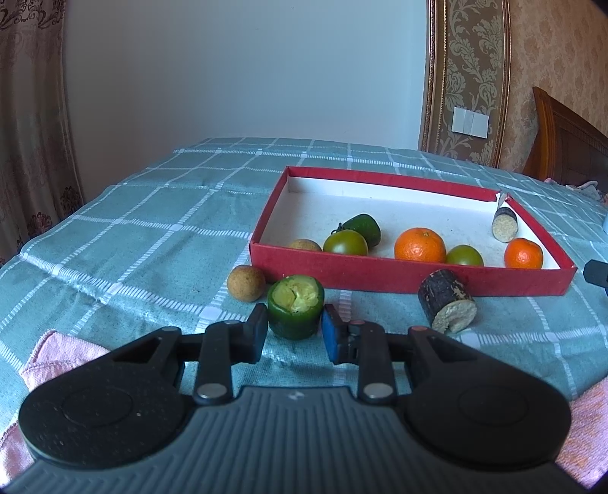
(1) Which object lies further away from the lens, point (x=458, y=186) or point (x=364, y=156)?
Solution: Of point (x=458, y=186) and point (x=364, y=156), the one sitting further away is point (x=364, y=156).
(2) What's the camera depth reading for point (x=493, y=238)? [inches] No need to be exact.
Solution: Measured from the camera, point (x=493, y=238) is 11 inches away.
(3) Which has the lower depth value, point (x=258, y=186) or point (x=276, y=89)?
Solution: For point (x=258, y=186) versus point (x=276, y=89), closer to the camera is point (x=258, y=186).
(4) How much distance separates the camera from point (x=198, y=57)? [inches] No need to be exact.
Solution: Point (x=198, y=57) is at a depth of 28 inches.
